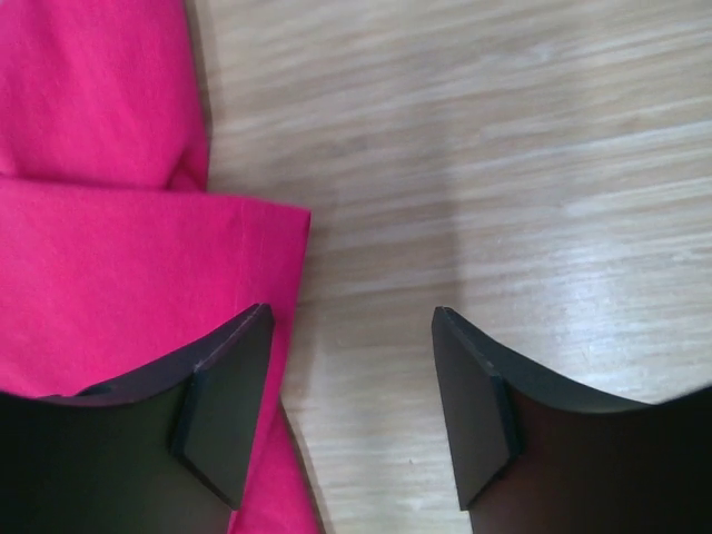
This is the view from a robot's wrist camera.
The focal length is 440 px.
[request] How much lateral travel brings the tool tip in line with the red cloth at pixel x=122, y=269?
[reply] left by 0.084 meters
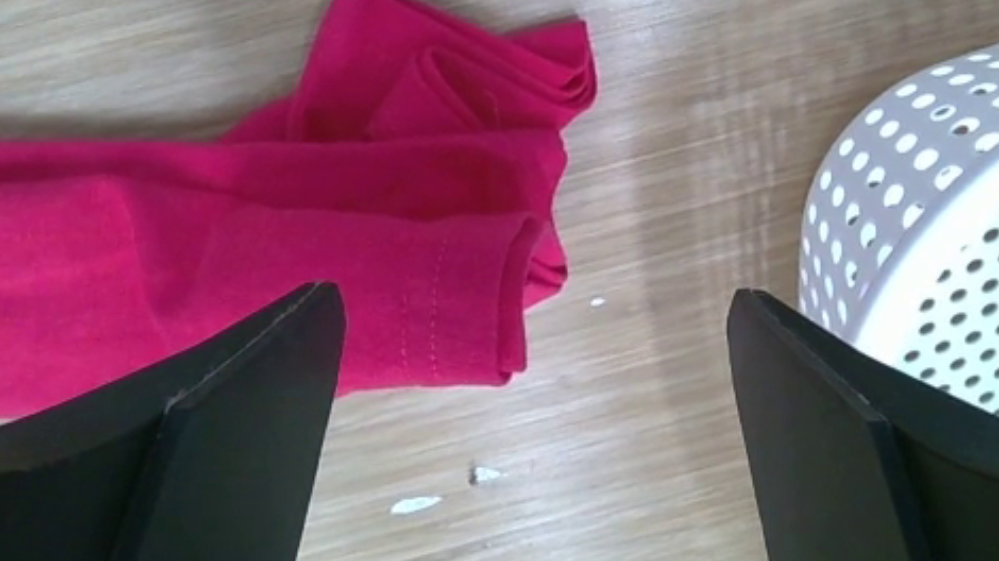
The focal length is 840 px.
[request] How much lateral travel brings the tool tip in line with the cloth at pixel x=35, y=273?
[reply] left by 0.127 meters
